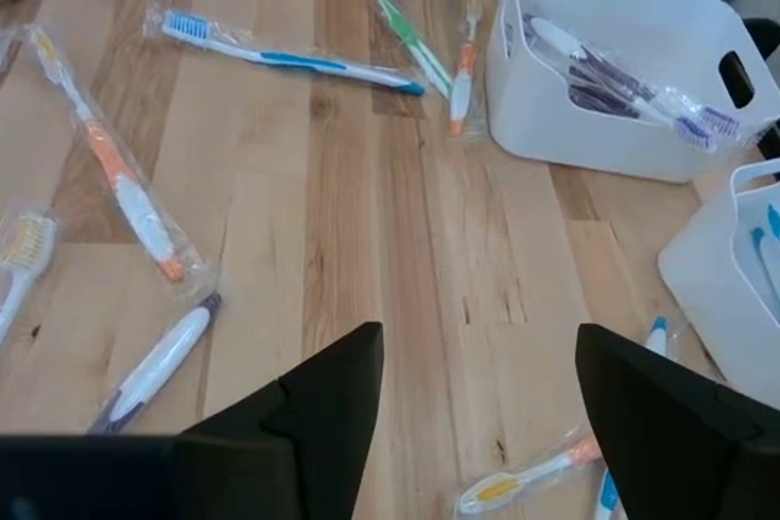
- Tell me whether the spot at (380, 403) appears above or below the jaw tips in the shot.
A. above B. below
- B. below
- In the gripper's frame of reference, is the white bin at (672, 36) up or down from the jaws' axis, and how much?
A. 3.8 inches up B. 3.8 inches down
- A. 3.8 inches up
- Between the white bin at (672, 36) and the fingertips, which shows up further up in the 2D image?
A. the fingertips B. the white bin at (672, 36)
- B. the white bin at (672, 36)
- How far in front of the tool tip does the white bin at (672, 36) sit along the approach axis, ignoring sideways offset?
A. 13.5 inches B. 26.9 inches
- A. 13.5 inches
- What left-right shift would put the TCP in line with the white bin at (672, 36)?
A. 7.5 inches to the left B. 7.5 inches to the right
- B. 7.5 inches to the right
